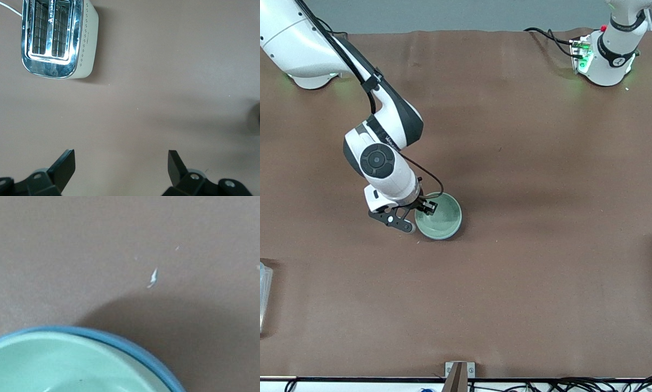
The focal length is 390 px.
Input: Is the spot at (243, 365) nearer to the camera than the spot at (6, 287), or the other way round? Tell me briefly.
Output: the spot at (243, 365)
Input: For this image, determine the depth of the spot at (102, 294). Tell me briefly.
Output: Around 9 in.
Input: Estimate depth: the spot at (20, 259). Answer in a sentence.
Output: It's roughly 9 in from the lens.
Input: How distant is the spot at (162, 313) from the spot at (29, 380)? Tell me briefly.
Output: Roughly 3 in.
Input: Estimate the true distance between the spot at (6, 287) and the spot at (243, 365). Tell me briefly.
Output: Looks like 6 in.
